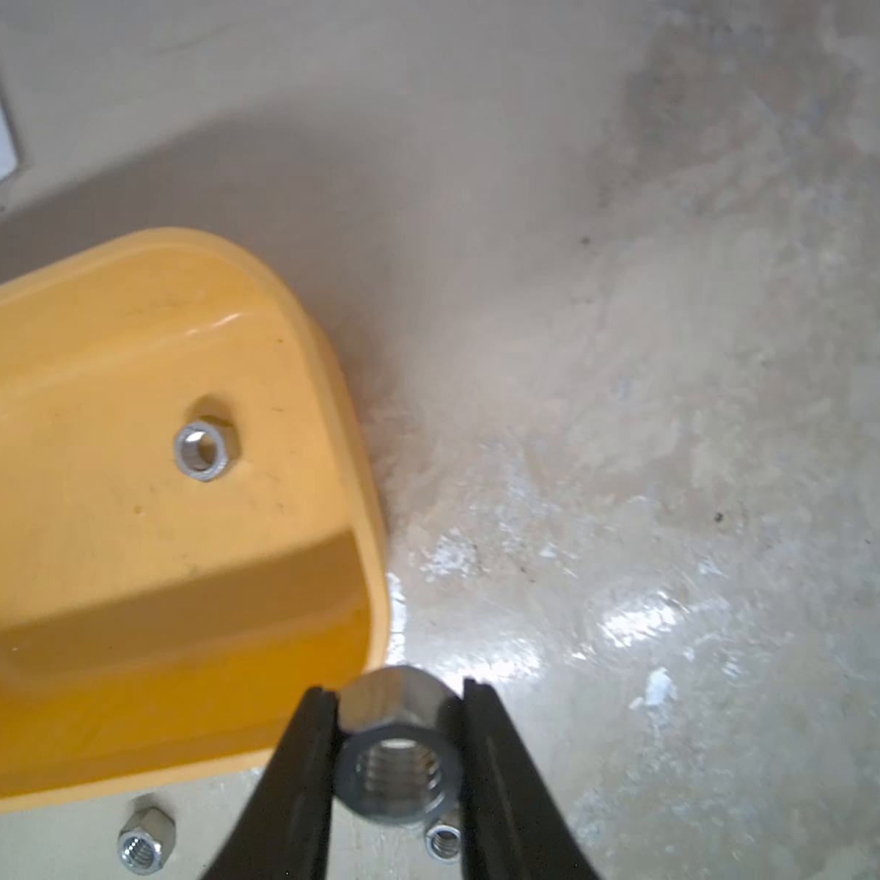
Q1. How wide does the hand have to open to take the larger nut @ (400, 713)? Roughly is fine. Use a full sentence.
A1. The real-world width of the larger nut @ (400, 713) is close to 2 cm.

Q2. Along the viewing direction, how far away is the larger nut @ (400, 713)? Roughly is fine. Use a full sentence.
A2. Measured from the camera, the larger nut @ (400, 713) is 8 cm away.

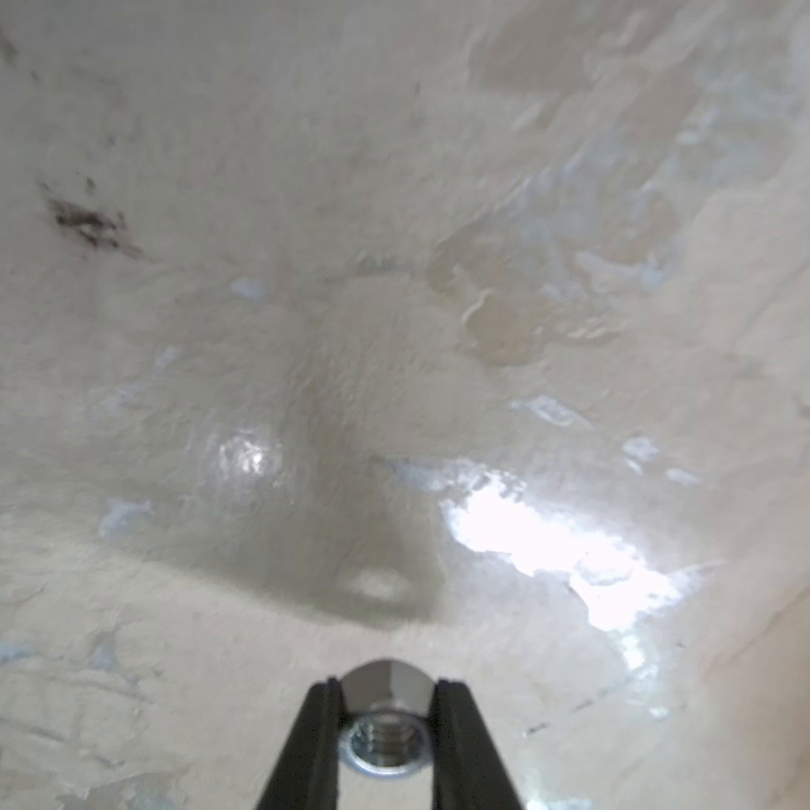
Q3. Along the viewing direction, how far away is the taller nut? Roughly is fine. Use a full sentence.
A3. Measured from the camera, the taller nut is 9 cm away.

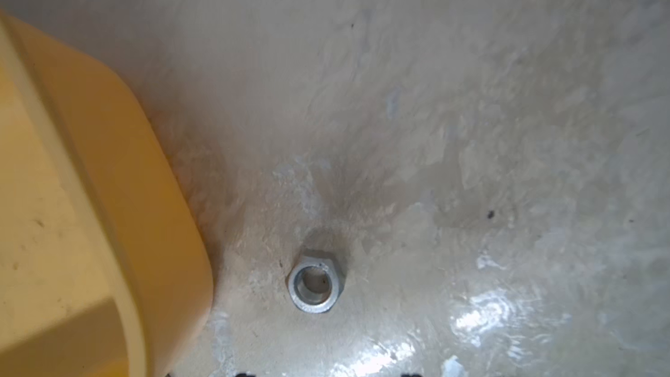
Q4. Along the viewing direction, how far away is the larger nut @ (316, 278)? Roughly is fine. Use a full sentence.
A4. Measured from the camera, the larger nut @ (316, 278) is 15 cm away.

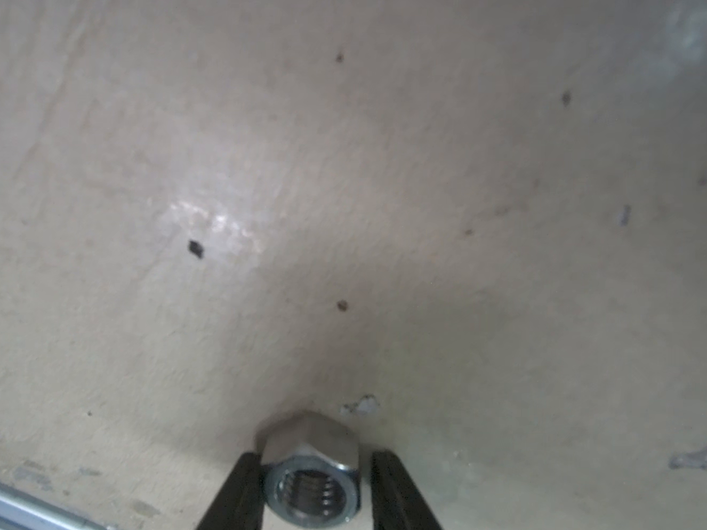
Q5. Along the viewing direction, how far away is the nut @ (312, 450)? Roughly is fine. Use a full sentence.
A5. Measured from the camera, the nut @ (312, 450) is 9 cm away.

